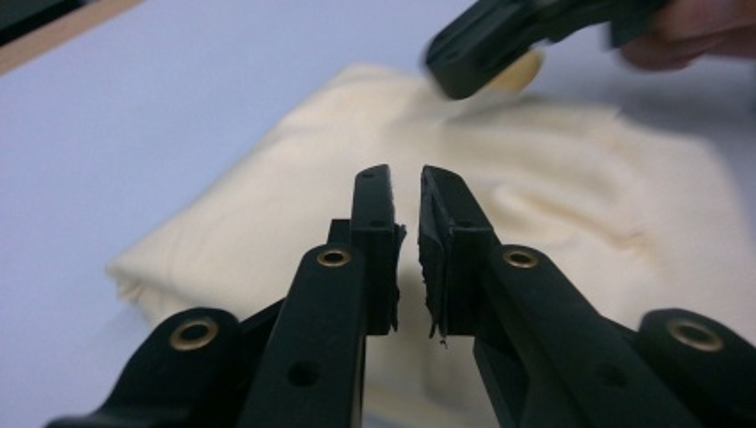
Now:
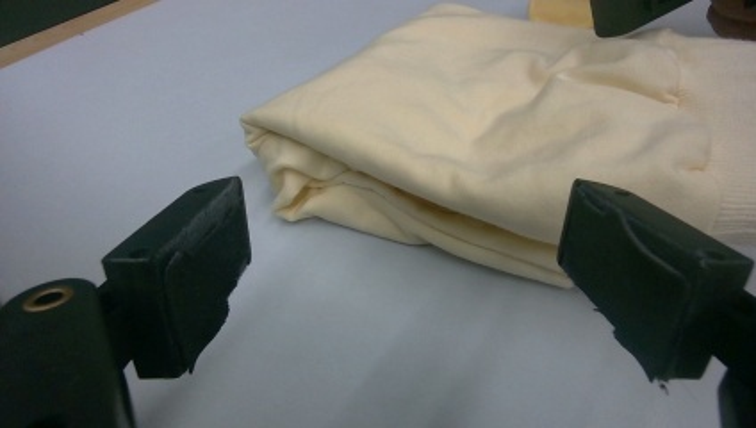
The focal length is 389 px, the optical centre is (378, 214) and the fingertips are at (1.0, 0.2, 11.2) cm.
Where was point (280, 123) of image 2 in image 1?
[153, 277]
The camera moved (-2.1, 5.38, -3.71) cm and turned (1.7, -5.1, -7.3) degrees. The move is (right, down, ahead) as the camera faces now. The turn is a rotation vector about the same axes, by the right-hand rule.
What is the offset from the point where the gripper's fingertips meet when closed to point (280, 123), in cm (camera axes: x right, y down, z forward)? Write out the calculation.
In image 1: (153, 277)
Lens distortion: small
With the camera's turn undone = (153, 277) rotated by (-1.7, 5.1, 7.3) degrees = (190, 260)
Shift in y = 260 - 123 = 137 px
Pixels from centre = 260 - 214 = 46 px
Depth = (focal length · move down - pixels from centre · move ahead) / shift = (389 · 5.38 - 46 · (-3.71)) / 137 = (2092.82 - (-170.66)) / 137 = 2263.48 / 137 = 16.5 cm
Right of the camera = (x - centre x) · depth / focal length = (280 - 378) · 16.5 / 389 = -4.2 cm
Down from the camera = (y - centre y) · depth / focal length = (123 - 214) · 16.5 / 389 = -3.9 cm
Offset = (right, down, depth) - fingertips = (-4.2, -3.9, 16.5) - (1.0, 0.2, 11.2) = (-5.2, -4.1, 5.3) cm
If I closed now, would that point be between the fingertips? no
